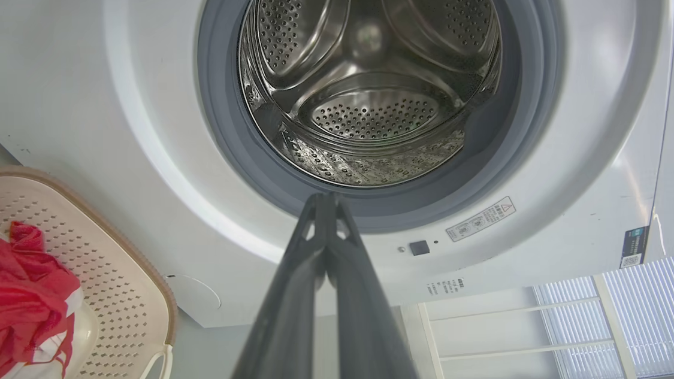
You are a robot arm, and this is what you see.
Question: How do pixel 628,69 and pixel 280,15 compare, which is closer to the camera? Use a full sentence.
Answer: Looking at pixel 628,69 and pixel 280,15, what sits nearer the lens is pixel 628,69.

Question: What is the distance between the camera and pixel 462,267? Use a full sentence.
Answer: From the viewpoint of this photo, pixel 462,267 is 0.381 m away.

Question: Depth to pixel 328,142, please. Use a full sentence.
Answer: In this image, the depth of pixel 328,142 is roughly 0.734 m.

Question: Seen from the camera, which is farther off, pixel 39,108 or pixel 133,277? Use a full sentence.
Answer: Seen from the camera, of pixel 39,108 and pixel 133,277 the further one is pixel 133,277.

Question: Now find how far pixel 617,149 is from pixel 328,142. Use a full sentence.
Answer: The segment joining pixel 328,142 and pixel 617,149 has a length of 0.551 m.

